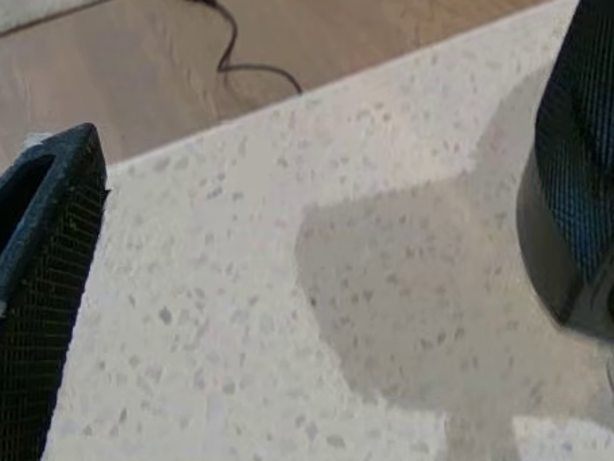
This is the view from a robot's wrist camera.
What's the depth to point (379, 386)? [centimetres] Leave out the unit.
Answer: 22.0
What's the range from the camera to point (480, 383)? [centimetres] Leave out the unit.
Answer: 21.8
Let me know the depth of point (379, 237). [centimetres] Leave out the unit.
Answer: 24.5
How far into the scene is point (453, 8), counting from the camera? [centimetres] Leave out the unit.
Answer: 150.4
